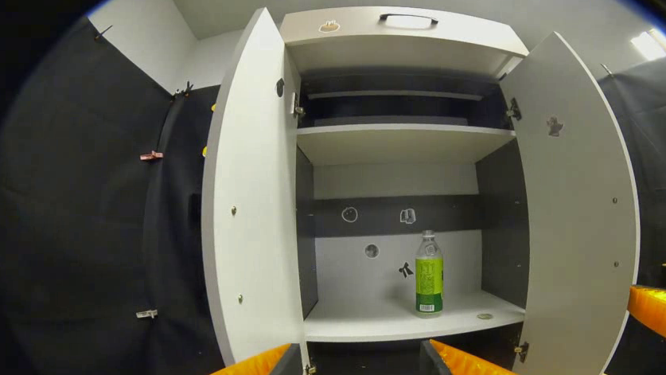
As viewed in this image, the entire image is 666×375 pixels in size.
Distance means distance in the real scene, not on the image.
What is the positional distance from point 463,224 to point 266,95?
63.4 centimetres

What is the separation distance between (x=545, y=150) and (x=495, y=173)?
0.229m

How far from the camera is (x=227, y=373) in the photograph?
3.50 inches

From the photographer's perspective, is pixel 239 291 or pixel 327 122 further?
pixel 327 122

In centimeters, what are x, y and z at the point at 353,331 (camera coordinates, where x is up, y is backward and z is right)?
(-31.4, -41.8, 3.4)

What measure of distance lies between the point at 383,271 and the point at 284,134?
49.0 centimetres

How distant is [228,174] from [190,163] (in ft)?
2.876

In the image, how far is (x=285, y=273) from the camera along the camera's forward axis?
1.223 feet

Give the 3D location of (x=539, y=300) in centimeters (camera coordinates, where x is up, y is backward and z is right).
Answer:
(-23.0, -31.9, 39.5)

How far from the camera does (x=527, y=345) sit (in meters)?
0.305

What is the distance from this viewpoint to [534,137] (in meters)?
0.380

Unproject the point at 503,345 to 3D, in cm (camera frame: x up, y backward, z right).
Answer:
(-42.7, -40.1, 41.5)

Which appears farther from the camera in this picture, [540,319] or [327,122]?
[327,122]

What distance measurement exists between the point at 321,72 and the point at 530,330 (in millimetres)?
780

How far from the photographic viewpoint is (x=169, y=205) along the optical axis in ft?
2.904

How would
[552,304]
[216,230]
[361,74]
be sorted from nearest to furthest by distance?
[216,230], [552,304], [361,74]

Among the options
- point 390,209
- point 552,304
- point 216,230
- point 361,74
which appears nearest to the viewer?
point 216,230

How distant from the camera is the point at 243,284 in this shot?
23.5cm

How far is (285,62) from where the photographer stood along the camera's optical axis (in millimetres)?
421

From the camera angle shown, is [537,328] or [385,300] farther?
[385,300]

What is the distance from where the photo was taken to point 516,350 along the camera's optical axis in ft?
1.074

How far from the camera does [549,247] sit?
1.073 ft

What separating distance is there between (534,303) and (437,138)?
45.6cm
